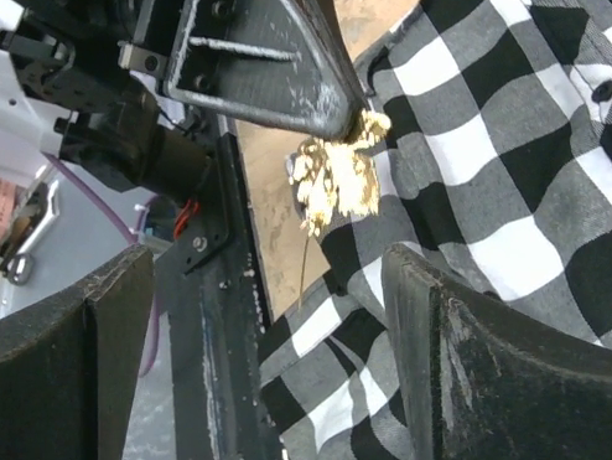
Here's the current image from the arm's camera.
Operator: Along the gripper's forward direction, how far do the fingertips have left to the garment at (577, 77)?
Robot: 0.154 meters
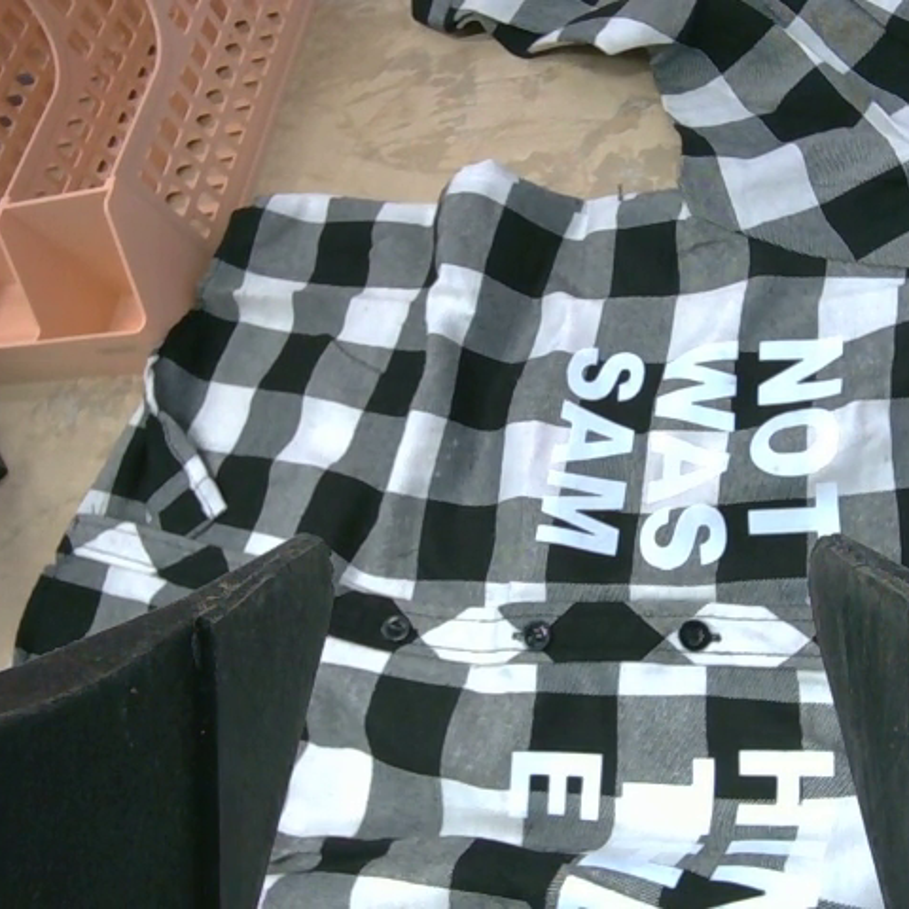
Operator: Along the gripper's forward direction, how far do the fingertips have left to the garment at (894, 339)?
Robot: 0.173 meters
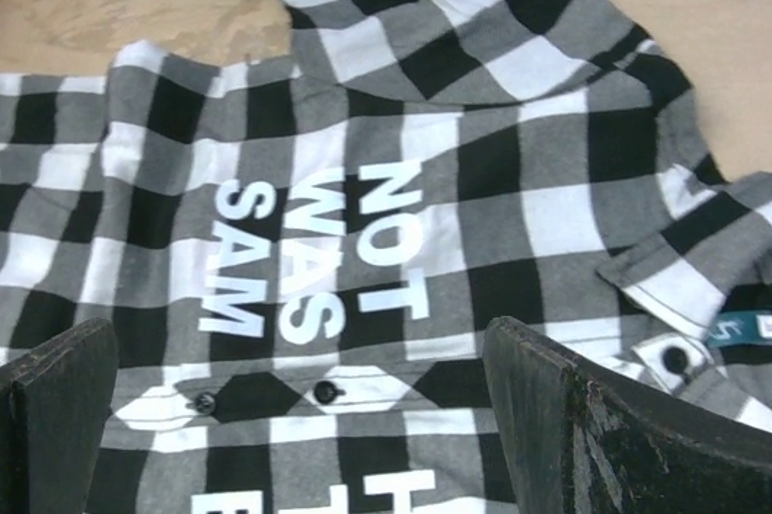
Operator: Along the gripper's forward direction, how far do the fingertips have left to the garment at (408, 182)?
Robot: 0.187 meters
